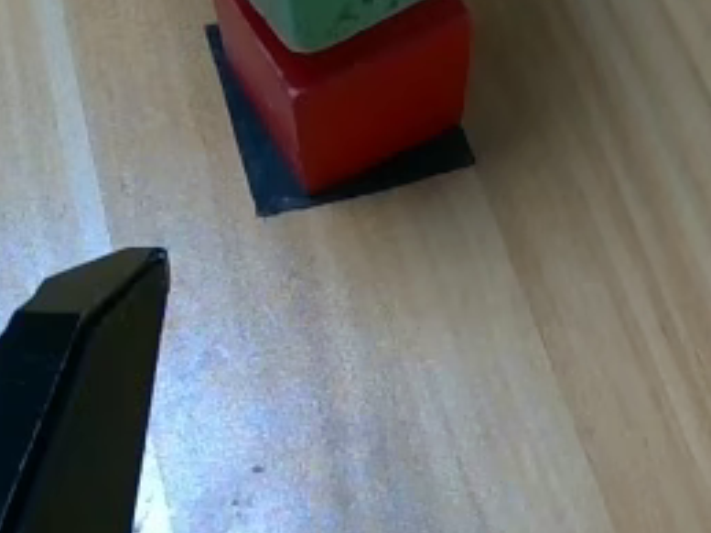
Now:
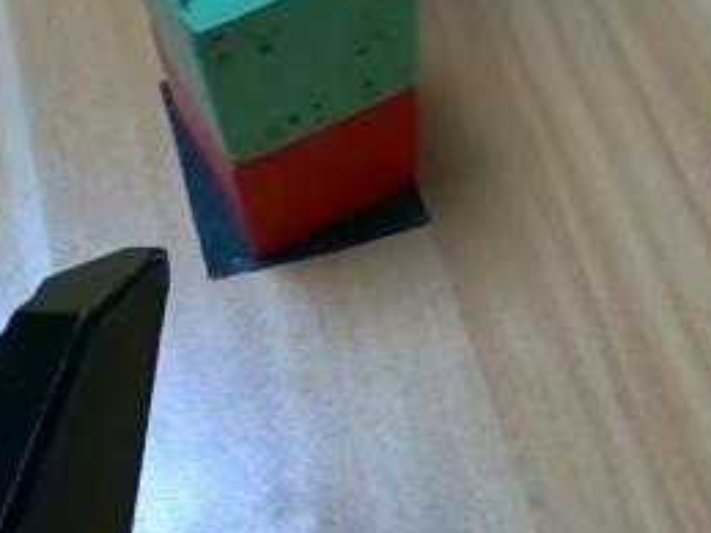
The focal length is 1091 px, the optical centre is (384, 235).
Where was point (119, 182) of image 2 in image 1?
[166, 122]
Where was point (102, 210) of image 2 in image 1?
[150, 150]
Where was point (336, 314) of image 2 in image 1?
[385, 250]
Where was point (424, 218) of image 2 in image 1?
[470, 158]
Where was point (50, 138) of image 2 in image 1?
[96, 80]
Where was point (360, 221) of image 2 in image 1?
[406, 161]
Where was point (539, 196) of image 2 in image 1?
[582, 138]
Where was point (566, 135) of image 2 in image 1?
[608, 80]
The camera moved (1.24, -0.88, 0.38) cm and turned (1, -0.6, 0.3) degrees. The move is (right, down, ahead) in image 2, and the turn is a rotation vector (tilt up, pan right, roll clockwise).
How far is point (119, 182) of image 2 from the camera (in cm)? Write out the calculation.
In image 1: (166, 122)
Lens distortion: small
Corrected for the turn = (166, 122) rotated by (-1, 0.6, -0.3) degrees = (178, 143)
Shift in x = 178 - 119 = 59 px
Pixels from centre = 178 - 384 = -206 px
Depth = (focal length * move right - pixels from centre * move ahead) / shift = (1091 * 1.24 - (-206) * 0.38) / 59 = (1352.84 - (-78.28)) / 59 = 1431.12 / 59 = 24.3 cm
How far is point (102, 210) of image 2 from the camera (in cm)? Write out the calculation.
In image 1: (150, 150)
Lens distortion: small
Corrected for the turn = (150, 150) rotated by (-1, 0.6, -0.3) degrees = (162, 170)
Shift in x = 162 - 102 = 60 px
Pixels from centre = 162 - 384 = -222 px
Depth = (focal length * move right - pixels from centre * move ahead) / shift = (1091 * 1.24 - (-222) * 0.38) / 60 = (1352.84 - (-84.36)) / 60 = 1437.2 / 60 = 24.0 cm
